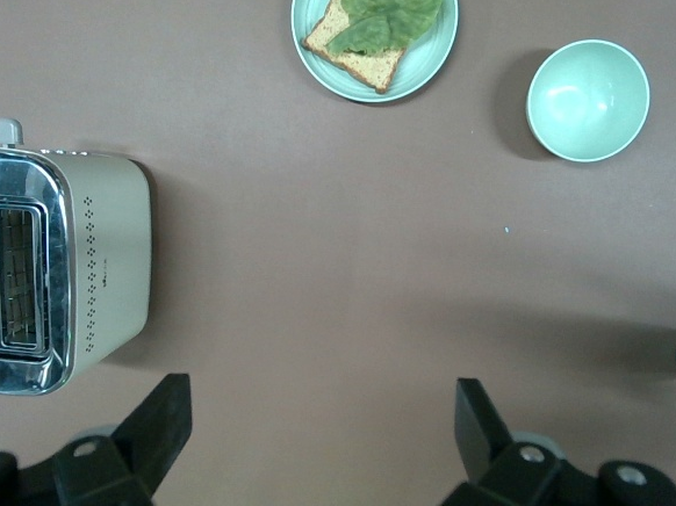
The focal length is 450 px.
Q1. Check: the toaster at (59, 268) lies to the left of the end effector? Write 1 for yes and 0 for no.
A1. 1

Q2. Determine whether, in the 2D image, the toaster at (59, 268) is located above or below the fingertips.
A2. above

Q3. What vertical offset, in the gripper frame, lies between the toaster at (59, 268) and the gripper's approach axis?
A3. 0.003 m up

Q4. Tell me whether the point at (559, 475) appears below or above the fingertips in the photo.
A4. below

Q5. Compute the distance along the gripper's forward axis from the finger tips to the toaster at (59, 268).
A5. 0.271 m

